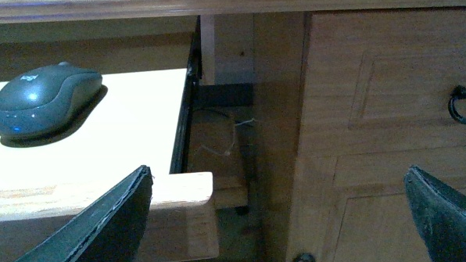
- fingertip-to-mouse @ (41, 101) distance (cm): 19.2
